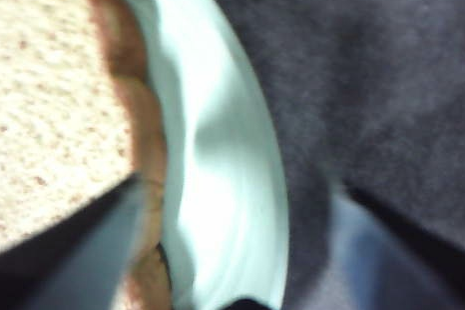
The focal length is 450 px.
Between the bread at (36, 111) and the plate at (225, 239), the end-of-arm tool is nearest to the plate.
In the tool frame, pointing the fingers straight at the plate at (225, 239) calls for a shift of 4 mm to the left and 25 mm down.
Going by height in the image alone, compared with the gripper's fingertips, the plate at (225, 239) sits lower.
